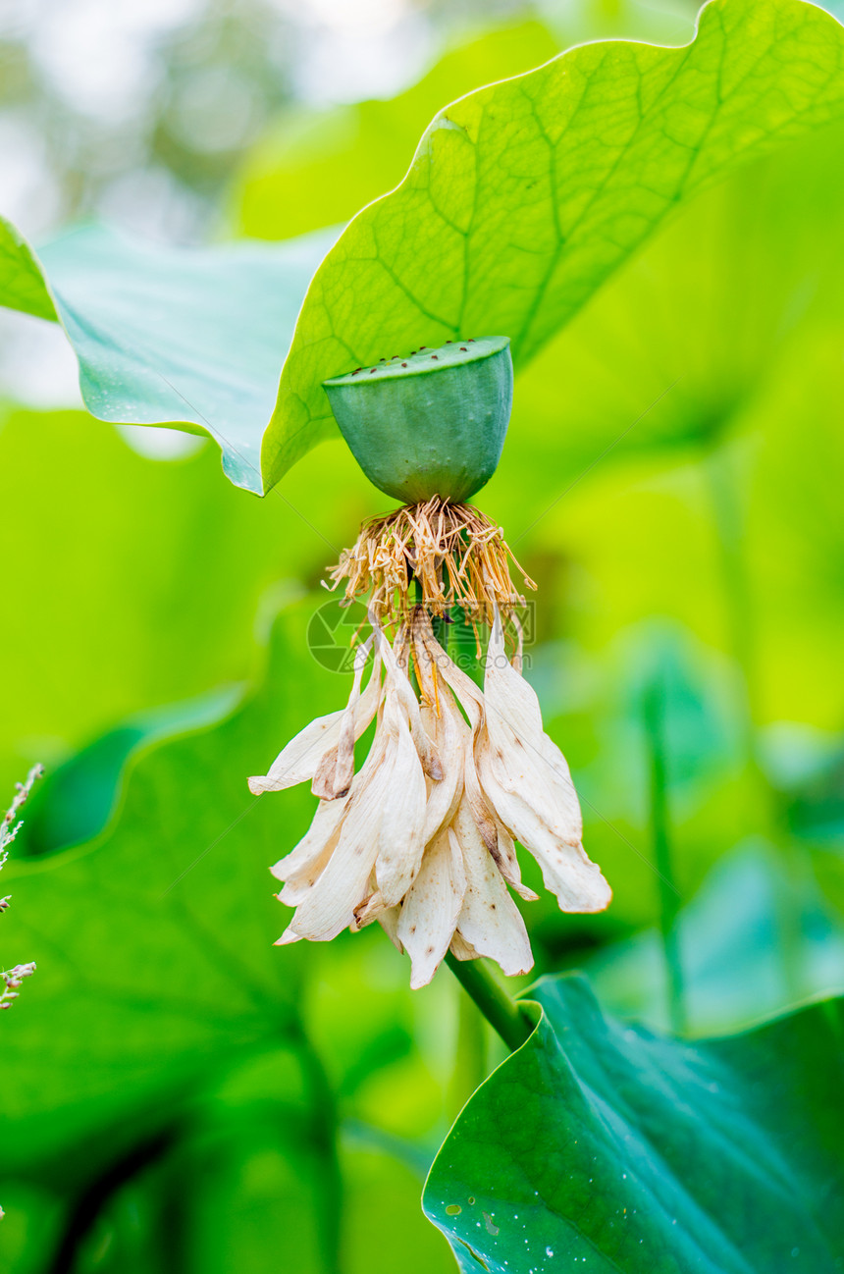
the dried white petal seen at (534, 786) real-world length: 10.9 centimeters
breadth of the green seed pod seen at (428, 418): 6.6 centimeters
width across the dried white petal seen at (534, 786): 3.0 centimeters
